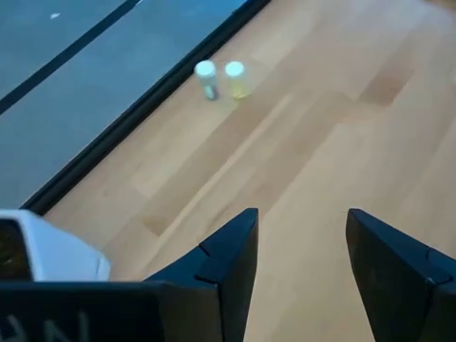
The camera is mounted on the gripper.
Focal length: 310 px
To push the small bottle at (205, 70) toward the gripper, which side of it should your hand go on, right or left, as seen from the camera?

Left

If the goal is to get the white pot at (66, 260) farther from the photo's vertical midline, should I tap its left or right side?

Right

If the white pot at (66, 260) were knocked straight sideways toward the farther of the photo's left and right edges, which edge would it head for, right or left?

Right

